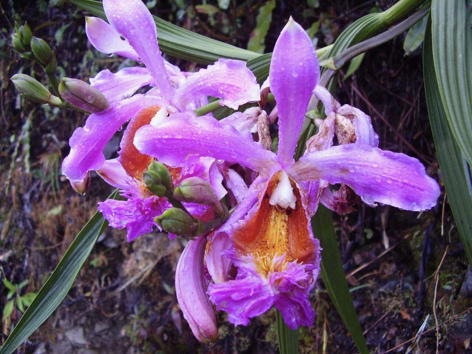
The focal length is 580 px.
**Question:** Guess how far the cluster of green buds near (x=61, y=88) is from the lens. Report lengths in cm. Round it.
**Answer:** It's 25 cm away.

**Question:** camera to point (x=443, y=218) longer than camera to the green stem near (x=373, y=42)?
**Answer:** yes

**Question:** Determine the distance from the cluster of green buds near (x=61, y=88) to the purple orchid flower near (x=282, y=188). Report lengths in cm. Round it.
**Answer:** Roughly 10 cm.

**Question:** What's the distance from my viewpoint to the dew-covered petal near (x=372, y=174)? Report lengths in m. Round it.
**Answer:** The depth is 0.24 m.

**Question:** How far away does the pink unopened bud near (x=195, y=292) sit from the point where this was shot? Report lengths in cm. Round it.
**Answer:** It's 25 cm away.

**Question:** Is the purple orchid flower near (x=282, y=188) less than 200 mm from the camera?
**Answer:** no

